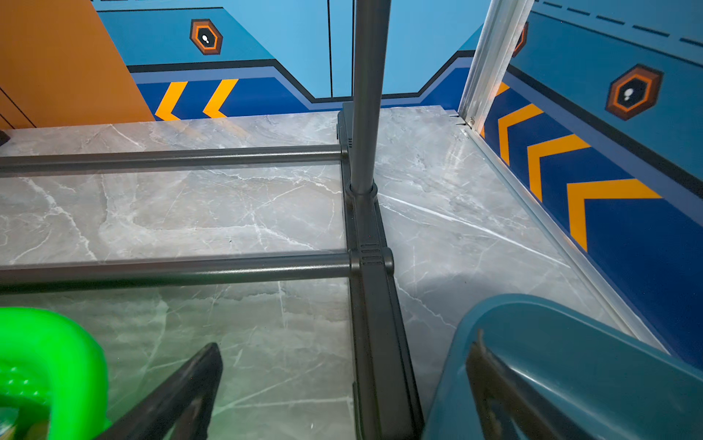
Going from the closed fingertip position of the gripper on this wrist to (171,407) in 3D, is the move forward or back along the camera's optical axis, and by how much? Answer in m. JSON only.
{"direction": "back", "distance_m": 0.026}

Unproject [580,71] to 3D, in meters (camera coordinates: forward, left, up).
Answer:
(0.295, -0.284, 0.160)

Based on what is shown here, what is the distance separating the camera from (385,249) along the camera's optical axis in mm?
204

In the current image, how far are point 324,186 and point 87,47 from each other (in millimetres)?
411

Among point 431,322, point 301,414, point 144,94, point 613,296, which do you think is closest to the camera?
point 301,414

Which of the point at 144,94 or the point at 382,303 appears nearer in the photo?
the point at 382,303

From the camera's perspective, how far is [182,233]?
0.871 ft

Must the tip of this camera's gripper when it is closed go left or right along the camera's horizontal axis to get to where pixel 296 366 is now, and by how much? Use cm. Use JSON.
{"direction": "left", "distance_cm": 3.6}

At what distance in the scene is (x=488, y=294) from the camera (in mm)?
218

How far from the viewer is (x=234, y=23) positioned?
36.7cm

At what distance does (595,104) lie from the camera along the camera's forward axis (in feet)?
0.925

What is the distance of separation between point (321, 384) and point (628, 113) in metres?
0.380

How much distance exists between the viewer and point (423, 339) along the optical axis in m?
0.194

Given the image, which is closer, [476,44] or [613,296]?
[613,296]

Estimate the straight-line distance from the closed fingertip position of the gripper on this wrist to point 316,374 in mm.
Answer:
104

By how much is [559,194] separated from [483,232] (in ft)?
0.535

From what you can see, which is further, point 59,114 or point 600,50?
point 59,114

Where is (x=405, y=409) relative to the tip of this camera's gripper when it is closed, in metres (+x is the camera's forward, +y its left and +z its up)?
(0.039, -0.033, -0.048)

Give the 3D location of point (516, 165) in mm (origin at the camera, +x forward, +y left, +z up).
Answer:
(404, -283, 76)

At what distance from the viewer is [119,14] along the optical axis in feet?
1.133

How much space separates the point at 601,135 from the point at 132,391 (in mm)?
494

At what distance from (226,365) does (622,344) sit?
24.6cm

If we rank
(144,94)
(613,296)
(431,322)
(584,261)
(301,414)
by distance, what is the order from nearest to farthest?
(301,414), (431,322), (613,296), (584,261), (144,94)

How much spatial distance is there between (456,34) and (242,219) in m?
0.436

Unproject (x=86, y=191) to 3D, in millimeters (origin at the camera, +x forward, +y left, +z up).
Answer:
(308, 322, 26)

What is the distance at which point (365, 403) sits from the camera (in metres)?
0.147

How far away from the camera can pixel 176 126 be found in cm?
41.7
